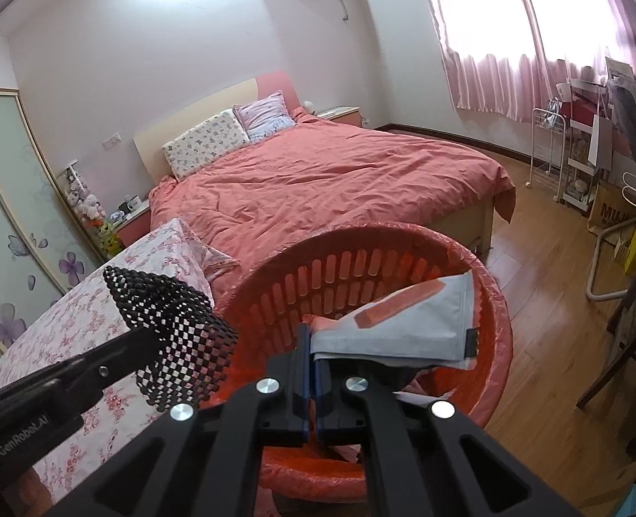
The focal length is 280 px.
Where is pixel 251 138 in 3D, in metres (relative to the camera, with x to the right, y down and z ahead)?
(-0.540, -0.993, 2.067)

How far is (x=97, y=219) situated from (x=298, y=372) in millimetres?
2602

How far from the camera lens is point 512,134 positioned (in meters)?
1.677

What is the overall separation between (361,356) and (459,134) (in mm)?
2788

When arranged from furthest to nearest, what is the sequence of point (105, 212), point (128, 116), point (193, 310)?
1. point (105, 212)
2. point (128, 116)
3. point (193, 310)

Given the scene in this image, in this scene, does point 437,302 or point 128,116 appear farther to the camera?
point 128,116

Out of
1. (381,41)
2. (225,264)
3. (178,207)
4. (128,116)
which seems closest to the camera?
(225,264)

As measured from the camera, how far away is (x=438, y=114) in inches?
89.55

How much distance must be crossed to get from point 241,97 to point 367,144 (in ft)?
4.800

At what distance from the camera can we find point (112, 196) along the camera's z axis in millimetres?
1961

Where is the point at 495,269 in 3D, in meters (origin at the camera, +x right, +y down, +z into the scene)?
(0.805, 0.045, 1.058)

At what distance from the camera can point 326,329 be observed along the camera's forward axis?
0.103m

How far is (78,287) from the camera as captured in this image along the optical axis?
44.8 centimetres

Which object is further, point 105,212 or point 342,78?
point 342,78

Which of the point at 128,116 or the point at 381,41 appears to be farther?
the point at 381,41

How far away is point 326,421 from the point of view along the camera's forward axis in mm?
66

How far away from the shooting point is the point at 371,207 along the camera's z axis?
30.98 inches

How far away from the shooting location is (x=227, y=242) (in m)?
0.857

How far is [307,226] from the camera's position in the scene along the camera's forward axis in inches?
31.89

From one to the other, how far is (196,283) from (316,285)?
0.190 meters

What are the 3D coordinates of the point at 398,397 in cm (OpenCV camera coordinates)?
(2.4, 4.1, 7.2)

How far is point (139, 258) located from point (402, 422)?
50.6 centimetres

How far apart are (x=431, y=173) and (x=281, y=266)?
2.549ft
